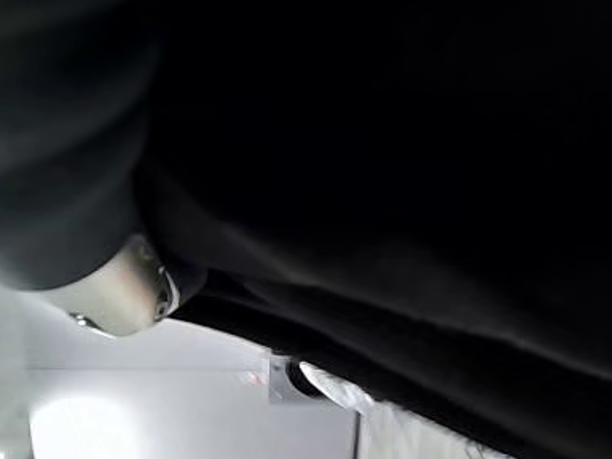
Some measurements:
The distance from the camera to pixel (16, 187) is 66 mm.
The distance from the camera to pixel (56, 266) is 77 mm.
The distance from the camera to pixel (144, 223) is 88 mm.
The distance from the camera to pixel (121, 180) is 76 mm.
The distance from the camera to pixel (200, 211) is 79 mm.
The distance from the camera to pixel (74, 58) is 61 mm.
